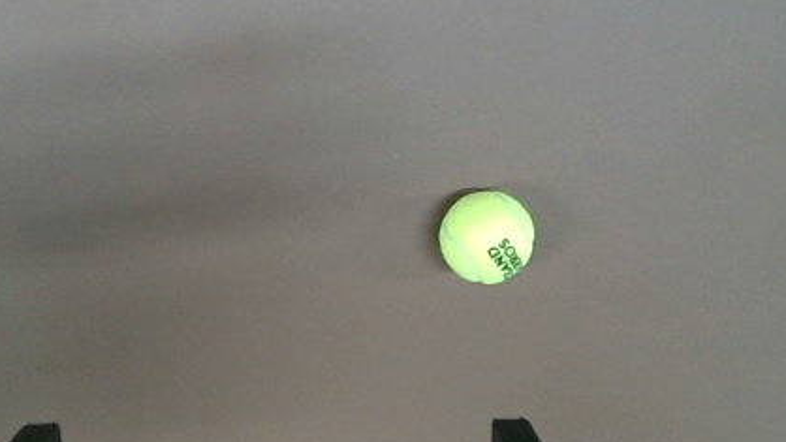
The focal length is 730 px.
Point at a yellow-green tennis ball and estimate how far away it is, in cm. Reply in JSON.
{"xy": [486, 236], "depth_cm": 51.5}
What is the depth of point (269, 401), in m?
0.618
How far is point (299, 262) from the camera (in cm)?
58.0
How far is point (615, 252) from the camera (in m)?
0.579
